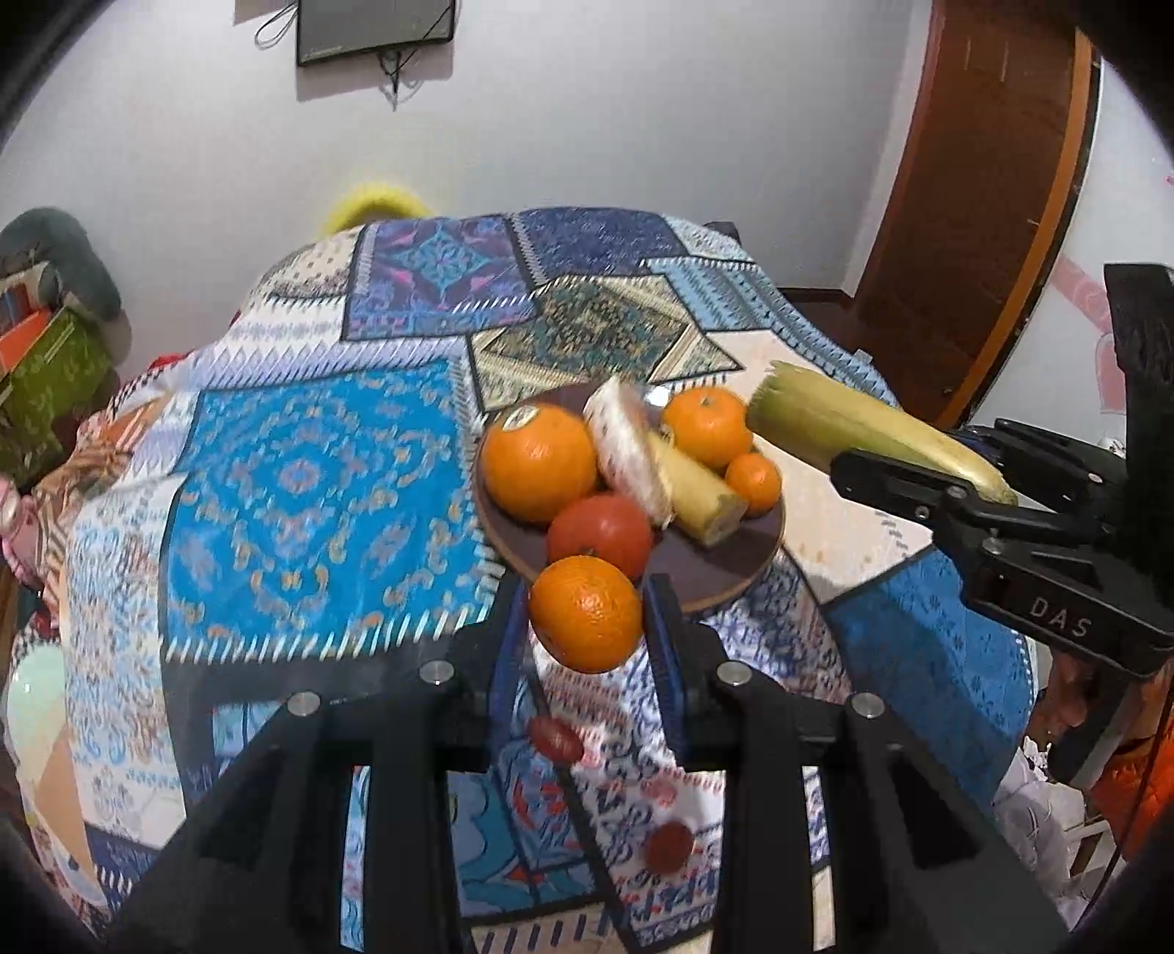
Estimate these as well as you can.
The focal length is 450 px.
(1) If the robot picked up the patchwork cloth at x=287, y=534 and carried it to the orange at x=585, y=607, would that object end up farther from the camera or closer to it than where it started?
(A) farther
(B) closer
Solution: (B)
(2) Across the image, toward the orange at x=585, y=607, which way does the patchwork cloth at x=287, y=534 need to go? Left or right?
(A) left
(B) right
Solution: (B)
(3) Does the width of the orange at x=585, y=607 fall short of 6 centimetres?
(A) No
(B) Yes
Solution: (B)
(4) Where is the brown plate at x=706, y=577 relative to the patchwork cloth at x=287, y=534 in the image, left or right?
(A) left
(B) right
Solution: (B)
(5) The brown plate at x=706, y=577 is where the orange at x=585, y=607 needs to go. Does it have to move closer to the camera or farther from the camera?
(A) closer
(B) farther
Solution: (B)
